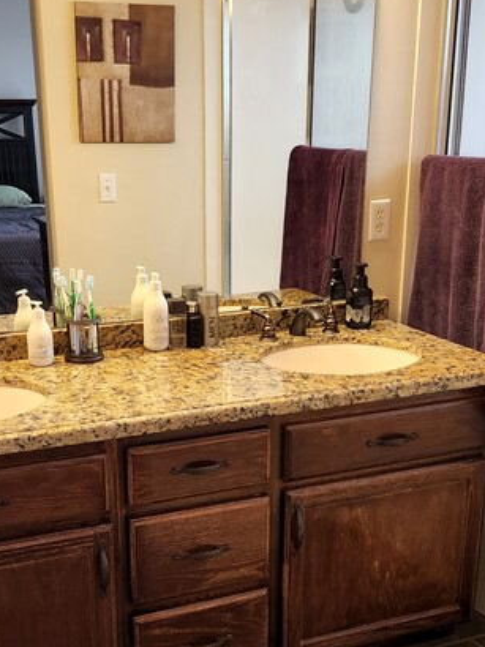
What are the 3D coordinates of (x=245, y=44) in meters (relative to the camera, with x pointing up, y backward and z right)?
(0.74, -2.53, 0.01)

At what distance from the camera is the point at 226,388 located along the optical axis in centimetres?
216

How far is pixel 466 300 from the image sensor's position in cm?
262

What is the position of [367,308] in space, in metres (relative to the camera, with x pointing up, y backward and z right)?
(0.04, -2.74, 0.37)

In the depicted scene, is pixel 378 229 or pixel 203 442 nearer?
pixel 203 442

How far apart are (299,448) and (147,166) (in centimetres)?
86

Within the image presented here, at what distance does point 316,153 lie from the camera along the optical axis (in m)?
2.71

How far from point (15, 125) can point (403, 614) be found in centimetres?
165

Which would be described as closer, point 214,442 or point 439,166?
point 214,442

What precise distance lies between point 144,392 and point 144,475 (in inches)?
8.2

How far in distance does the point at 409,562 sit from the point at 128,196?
1243 mm

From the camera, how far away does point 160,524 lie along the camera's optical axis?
2064mm

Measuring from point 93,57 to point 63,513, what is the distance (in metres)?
1.15

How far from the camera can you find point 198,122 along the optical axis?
2.49 metres

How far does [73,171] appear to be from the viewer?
7.74ft

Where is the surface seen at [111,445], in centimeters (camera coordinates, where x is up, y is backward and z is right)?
(-27, -197, -29)

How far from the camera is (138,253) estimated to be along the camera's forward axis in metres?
2.45

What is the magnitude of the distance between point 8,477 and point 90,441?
0.19 meters

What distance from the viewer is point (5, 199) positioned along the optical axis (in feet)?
7.57

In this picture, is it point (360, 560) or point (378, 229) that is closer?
point (360, 560)

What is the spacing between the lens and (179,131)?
8.11ft
